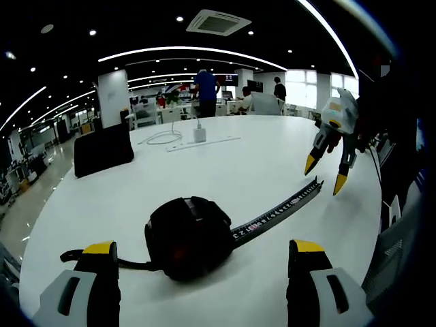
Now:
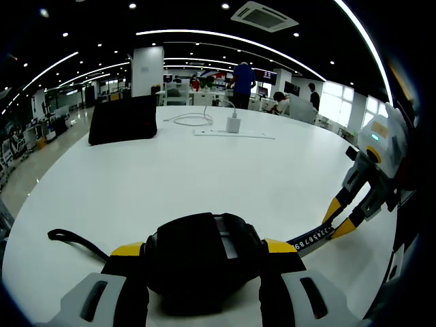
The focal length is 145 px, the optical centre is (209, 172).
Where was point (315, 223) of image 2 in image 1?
[285, 200]
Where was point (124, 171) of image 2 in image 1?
[114, 193]
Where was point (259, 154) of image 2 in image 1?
[226, 156]
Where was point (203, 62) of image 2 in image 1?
[165, 77]
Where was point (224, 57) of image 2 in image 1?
[185, 69]
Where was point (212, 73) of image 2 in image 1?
[176, 87]
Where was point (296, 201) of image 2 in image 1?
[263, 186]
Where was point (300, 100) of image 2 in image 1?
[262, 95]
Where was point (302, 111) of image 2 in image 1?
[267, 105]
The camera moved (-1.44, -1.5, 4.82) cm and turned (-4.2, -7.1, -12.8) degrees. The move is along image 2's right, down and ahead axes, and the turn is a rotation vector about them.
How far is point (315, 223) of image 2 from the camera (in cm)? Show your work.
In image 1: (285, 200)
Lens distortion: too large to triangulate
Depth by eye ≈ 17.5 cm
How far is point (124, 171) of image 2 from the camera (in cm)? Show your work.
In image 1: (114, 193)
Lens distortion: too large to triangulate
Depth by eye ≈ 24.9 cm
